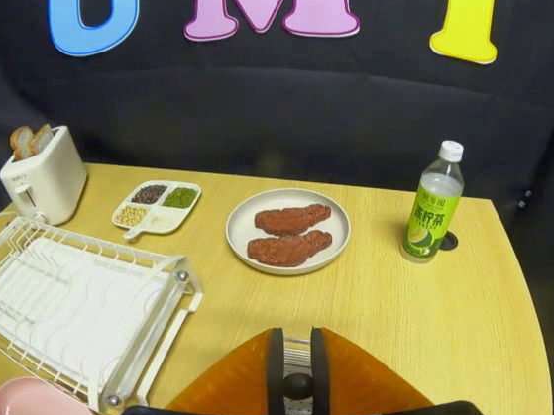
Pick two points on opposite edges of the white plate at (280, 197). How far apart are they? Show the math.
Actual span ≈ 19.8 cm
Opposite edges: (226, 231), (349, 231)
Apparent span = 349 − 226 = 123 px
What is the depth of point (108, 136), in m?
0.730
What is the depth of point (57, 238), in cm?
48.3
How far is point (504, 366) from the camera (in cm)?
30.1
